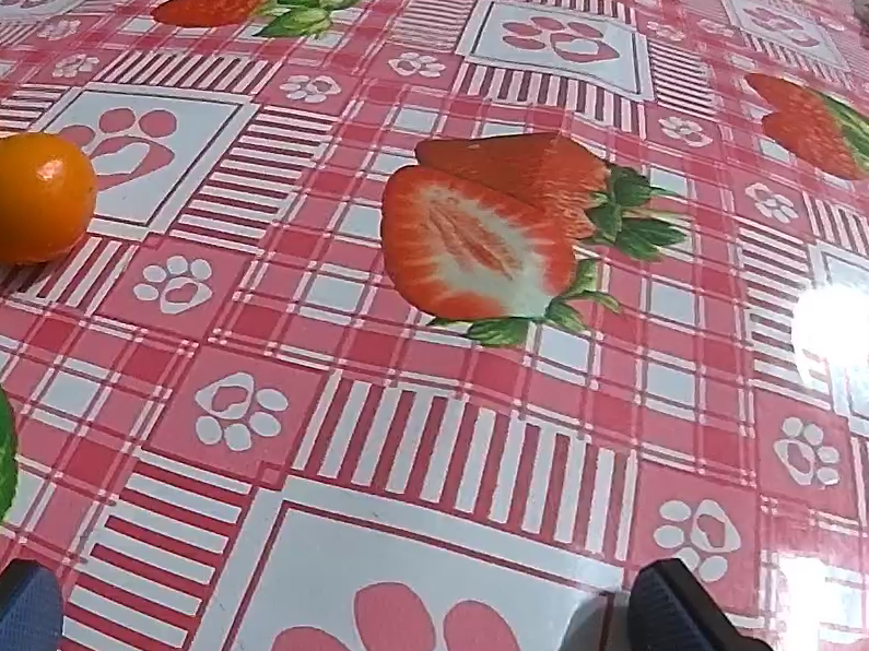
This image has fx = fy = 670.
Range to the slightly oval orange fruit at x=28, y=191? Reply in plain English. That's 14.0 cm.
What would you say the width of the red strawberry-like fruit at x=466, y=250 is? Reply in plain English. Around 4.9 cm across.
